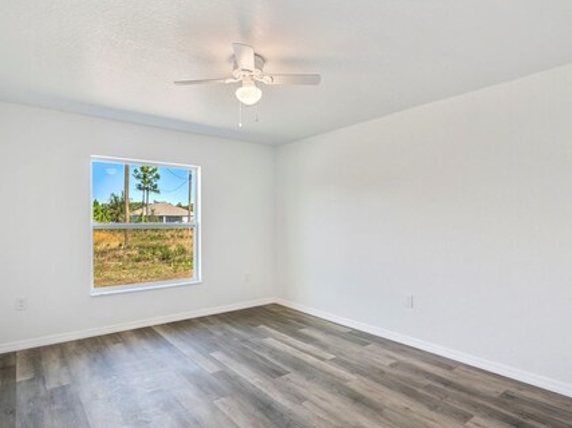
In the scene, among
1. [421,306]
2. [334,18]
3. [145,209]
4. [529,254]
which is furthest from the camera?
[145,209]

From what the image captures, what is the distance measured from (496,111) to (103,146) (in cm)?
406

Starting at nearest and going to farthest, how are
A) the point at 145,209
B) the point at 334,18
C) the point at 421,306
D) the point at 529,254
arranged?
the point at 334,18 < the point at 529,254 < the point at 421,306 < the point at 145,209

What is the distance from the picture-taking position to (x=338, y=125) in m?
4.33

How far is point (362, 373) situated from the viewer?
3004 mm

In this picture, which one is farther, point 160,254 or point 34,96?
point 160,254

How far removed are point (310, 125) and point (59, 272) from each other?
10.8 feet

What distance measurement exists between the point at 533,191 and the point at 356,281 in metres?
2.09

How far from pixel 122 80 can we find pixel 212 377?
261cm

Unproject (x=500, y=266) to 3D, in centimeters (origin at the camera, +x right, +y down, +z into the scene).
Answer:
(186, 46, 303)

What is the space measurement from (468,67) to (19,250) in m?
4.48

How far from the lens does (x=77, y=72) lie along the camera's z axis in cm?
276

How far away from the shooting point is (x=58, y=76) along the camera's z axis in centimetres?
283

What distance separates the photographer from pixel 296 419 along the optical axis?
2305 millimetres

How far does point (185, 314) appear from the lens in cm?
461

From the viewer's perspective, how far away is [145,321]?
4273 millimetres

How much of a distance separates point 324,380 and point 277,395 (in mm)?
459

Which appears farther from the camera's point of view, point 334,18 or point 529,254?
point 529,254

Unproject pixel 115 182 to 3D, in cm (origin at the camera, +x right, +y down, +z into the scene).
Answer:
(-208, -39, 422)

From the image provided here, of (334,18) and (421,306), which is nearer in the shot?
(334,18)

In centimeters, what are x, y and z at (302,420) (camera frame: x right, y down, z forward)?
(10, 137, 229)

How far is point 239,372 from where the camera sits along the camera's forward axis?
9.86 ft

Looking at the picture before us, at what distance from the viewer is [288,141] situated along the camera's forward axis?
518cm
